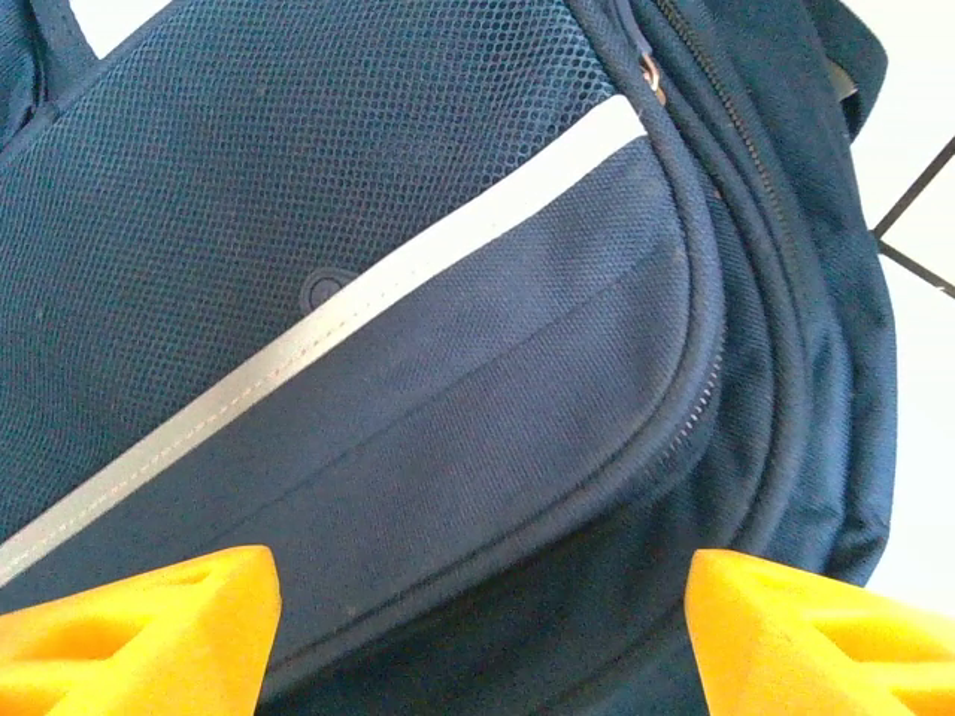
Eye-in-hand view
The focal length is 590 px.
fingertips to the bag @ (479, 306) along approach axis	0.040 m
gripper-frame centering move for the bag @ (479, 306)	left by 0.001 m and up by 0.030 m
